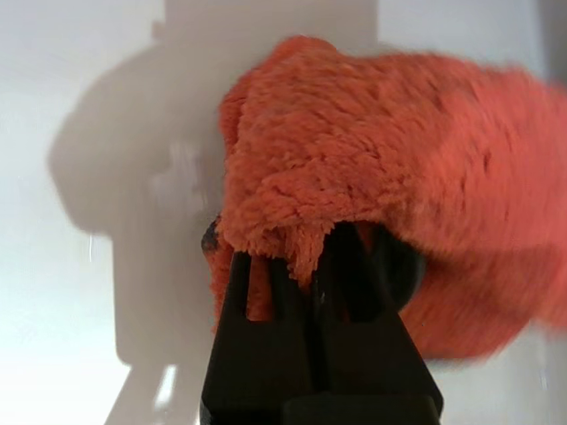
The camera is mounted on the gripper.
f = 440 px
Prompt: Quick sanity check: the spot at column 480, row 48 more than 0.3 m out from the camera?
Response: no

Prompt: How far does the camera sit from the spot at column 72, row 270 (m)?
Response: 0.141 m

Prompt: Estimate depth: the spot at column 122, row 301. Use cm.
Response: 14.3 cm

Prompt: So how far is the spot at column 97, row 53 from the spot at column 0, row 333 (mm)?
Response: 100 mm

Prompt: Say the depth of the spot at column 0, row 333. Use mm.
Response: 138 mm

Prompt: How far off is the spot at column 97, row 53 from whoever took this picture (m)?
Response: 0.139 m

